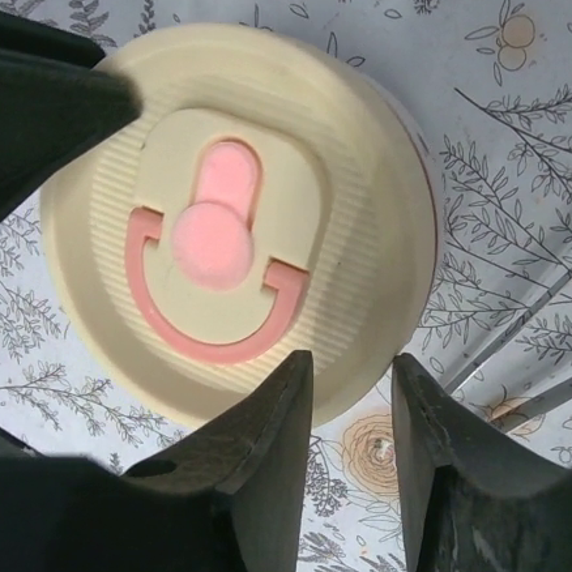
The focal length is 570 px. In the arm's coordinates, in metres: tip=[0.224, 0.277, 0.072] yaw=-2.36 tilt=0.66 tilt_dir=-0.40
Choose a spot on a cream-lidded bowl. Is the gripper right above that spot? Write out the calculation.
Cream-lidded bowl: at (239, 223)
Going straight down, the gripper lands at: (354, 359)
Error right in the picture ≈ -0.031 m
Error up in the picture ≈ 0.036 m
Picture right, in the arm's axes = (cos(yaw), sin(yaw)) = (cos(-2.36), sin(-2.36)) = (-0.710, -0.704)
Picture up, in the arm's axes = (-sin(yaw), cos(yaw)) = (0.704, -0.710)
Move = error right × picture right + error up × picture up = -0.031 × (-0.710, -0.704) + 0.036 × (0.704, -0.710) = (0.047, -0.004) m
New position = tip + move = (0.224, 0.277) + (0.047, -0.004) = (0.271, 0.273) m
Distance to move = √(0.047² + (-0.004)²) = 0.047 m
Lined up (within 0.02 m)? 0.047 ≥ 0.02, so no
